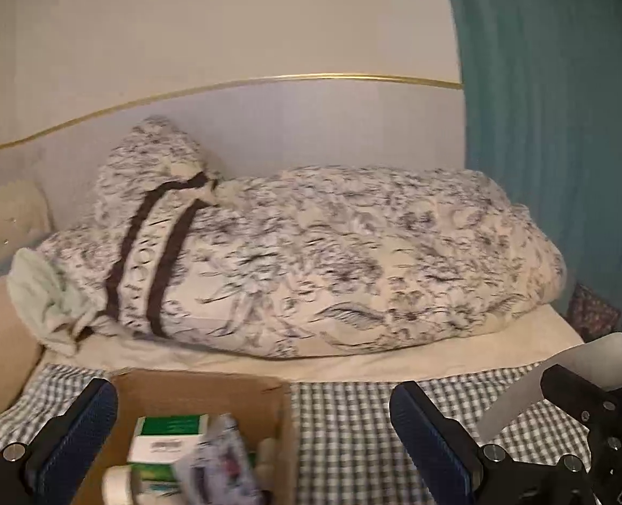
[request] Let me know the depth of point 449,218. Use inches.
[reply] 29.8 inches.
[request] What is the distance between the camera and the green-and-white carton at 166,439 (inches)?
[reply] 12.8 inches.
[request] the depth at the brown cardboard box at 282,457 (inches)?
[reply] 9.9 inches.
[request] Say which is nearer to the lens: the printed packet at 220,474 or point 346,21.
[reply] The printed packet at 220,474.
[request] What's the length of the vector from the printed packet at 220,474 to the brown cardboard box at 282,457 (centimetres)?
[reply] 7.4 centimetres.
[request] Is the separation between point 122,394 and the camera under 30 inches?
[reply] Yep.
